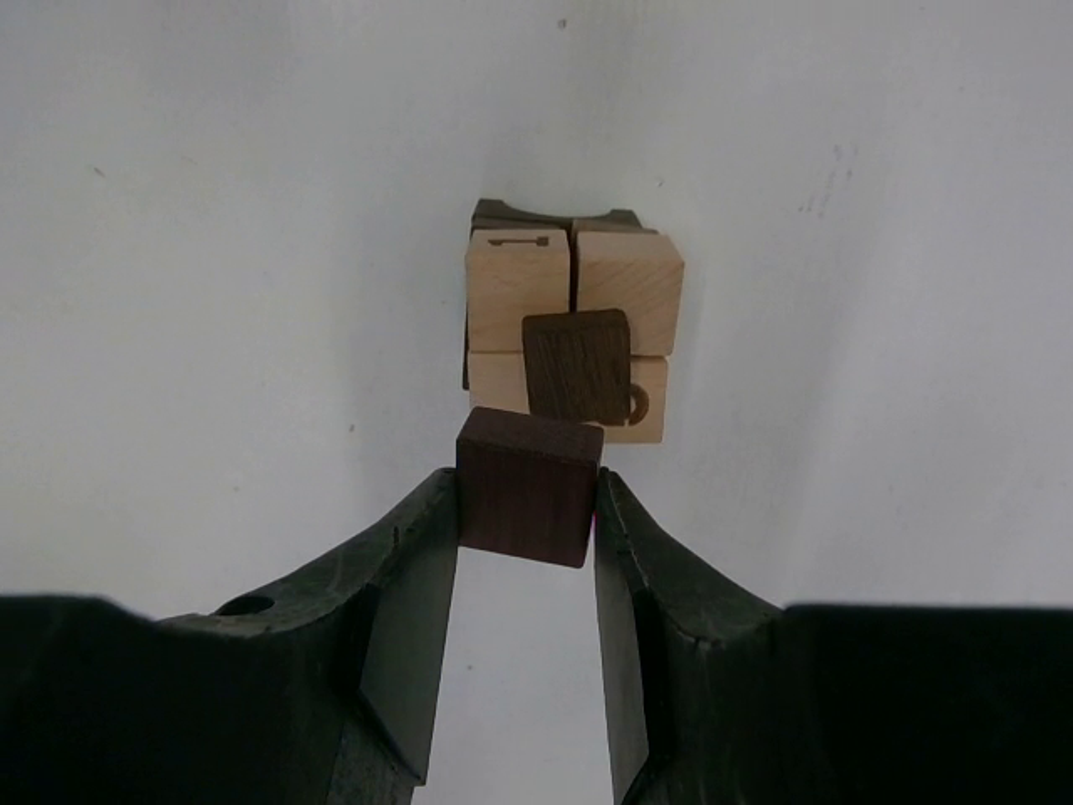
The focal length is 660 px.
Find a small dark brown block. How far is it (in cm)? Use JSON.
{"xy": [527, 468], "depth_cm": 13.2}
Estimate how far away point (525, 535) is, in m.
0.14
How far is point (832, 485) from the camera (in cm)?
31.5
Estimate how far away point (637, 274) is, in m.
0.19
